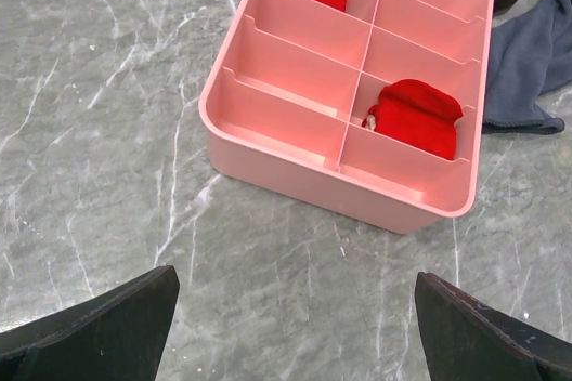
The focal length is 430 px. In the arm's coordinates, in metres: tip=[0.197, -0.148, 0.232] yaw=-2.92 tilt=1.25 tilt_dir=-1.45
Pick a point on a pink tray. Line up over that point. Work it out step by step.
Pink tray: at (303, 66)
Going straight down, the gripper lands at: (227, 339)
Error right in the picture ≈ 0.044 m
Error up in the picture ≈ 0.247 m
Picture right, in the arm's axes = (cos(yaw), sin(yaw)) = (cos(-2.92), sin(-2.92)) = (-0.976, -0.220)
Picture up, in the arm's axes = (-sin(yaw), cos(yaw)) = (0.220, -0.976)
Move = error right * picture right + error up * picture up = 0.044 * (-0.976, -0.220) + 0.247 * (0.220, -0.976) = (0.011, -0.251) m
Target = tip + move = (0.197, -0.148) + (0.011, -0.251) = (0.208, -0.399) m
Length of the move = sqrt(0.011^2 + (-0.251)^2) = 0.251 m
Lined up already (within 0.02 m)? 0.251 >= 0.02, so no
